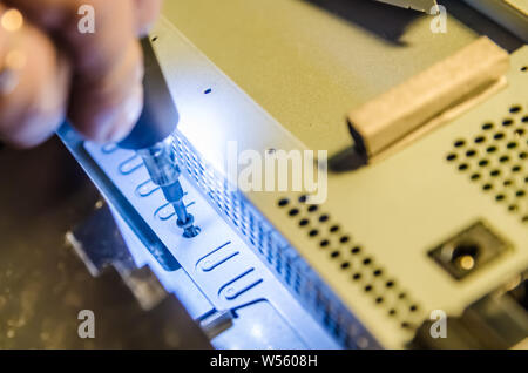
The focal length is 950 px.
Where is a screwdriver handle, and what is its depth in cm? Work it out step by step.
Location: (153, 106)
Edge pixels: (149, 40), (149, 147)
Size in the image = 147 - 40 = 107 px
Actual size ~ 4.4 cm
Distance = focal length * actual size / size in the image = 950 * 4.4 / 107 = 39.1 cm
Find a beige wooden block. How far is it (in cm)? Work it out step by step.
Location: (428, 97)
Edge pixels: (356, 141), (506, 52)
Size in the image = sqrt((506 - 356)**2 + (141 - 52)**2) = 174 px
Actual size ~ 7.2 cm
Distance = focal length * actual size / size in the image = 950 * 7.2 / 174 = 39.3 cm
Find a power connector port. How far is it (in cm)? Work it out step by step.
Location: (468, 250)
Edge pixels: (437, 262), (501, 238)
Size in the image = sqrt((501 - 437)**2 + (262 - 238)**2) = 68 px
Actual size ~ 2.7 cm
Distance = focal length * actual size / size in the image = 950 * 2.7 / 68 = 37.7 cm
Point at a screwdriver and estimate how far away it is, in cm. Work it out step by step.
Location: (161, 138)
Edge pixels: (142, 40), (187, 237)
Size in the image = sqrt((187 - 142)**2 + (237 - 40)**2) = 202 px
Actual size ~ 8.5 cm
Distance = focal length * actual size / size in the image = 950 * 8.5 / 202 = 40.0 cm
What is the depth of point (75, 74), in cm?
34.6
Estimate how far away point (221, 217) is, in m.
0.456
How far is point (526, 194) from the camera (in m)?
0.390
